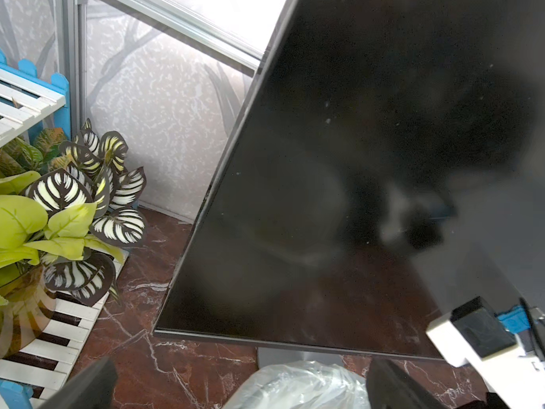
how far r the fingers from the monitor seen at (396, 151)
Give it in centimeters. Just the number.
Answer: 13.4
